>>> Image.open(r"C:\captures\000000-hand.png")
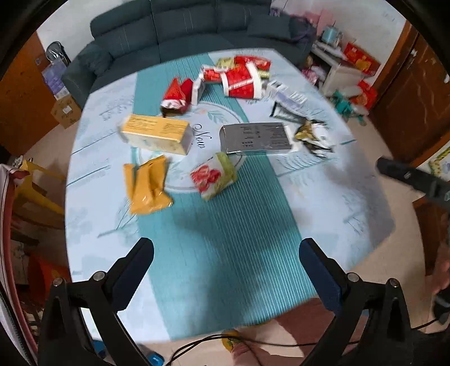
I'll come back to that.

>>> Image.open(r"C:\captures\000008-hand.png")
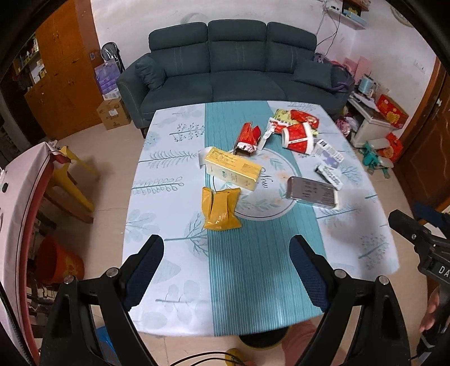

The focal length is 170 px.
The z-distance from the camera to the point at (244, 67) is 142.5 centimetres.
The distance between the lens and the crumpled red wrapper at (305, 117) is 47.0 centimetres.
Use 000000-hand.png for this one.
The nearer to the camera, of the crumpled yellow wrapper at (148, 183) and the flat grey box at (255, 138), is the crumpled yellow wrapper.
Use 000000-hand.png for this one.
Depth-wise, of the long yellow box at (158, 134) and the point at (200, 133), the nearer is the long yellow box at (158, 134).
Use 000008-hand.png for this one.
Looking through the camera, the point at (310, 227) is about 31.8 centimetres away.
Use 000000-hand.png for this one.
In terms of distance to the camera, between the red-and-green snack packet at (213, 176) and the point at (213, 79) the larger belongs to the point at (213, 79).
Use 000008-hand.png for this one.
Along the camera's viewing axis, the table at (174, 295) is 25.3 centimetres out.
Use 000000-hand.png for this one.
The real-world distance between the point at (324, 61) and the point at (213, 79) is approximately 164.0 centimetres.
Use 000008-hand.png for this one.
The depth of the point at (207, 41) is 123.2 centimetres.
